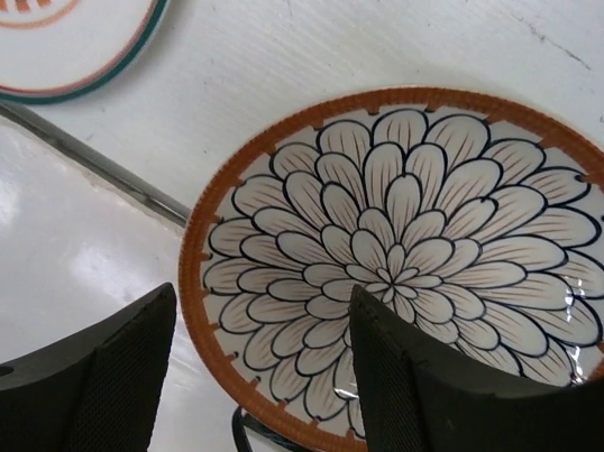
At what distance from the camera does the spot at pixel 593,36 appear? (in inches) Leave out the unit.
6.7
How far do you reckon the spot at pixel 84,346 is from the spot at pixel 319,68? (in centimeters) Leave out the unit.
14.9
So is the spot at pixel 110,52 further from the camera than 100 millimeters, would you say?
yes
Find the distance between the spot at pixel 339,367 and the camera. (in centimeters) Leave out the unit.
26.6
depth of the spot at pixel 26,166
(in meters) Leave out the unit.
0.240
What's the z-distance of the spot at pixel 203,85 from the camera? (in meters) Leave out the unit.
0.204
